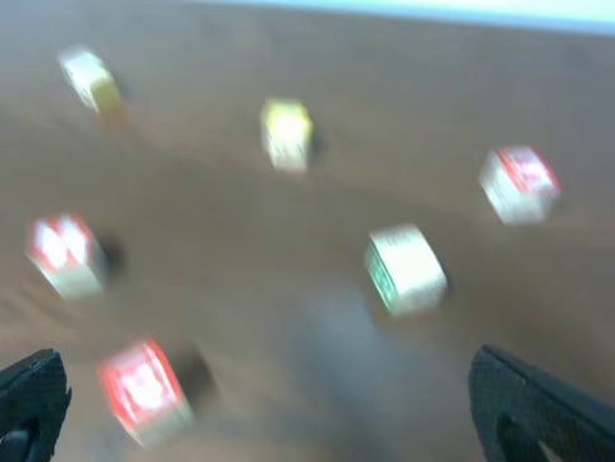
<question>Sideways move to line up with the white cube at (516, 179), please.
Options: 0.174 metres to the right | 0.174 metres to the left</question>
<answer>0.174 metres to the right</answer>
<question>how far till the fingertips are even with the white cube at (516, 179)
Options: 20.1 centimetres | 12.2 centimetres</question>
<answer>20.1 centimetres</answer>
